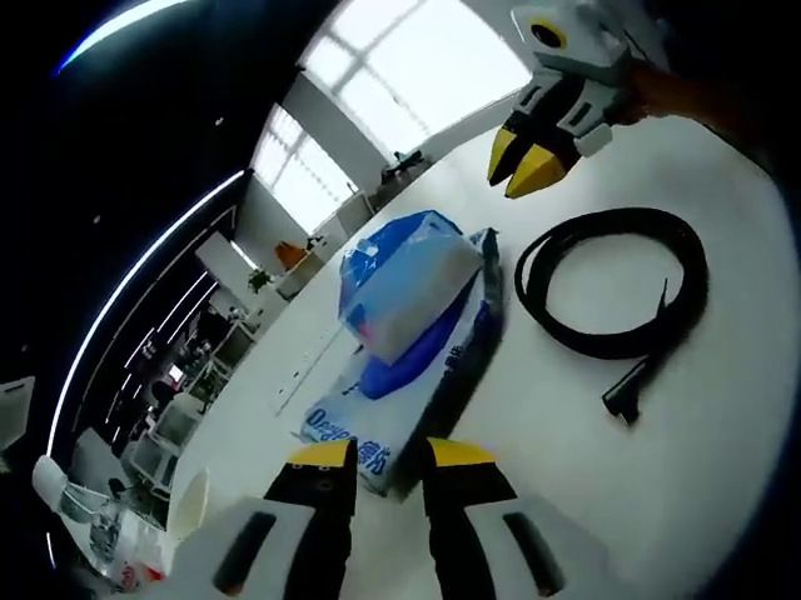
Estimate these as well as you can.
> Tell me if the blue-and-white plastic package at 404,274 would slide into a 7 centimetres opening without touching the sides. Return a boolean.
False
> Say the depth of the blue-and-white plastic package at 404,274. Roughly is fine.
Roughly 0.17 metres.
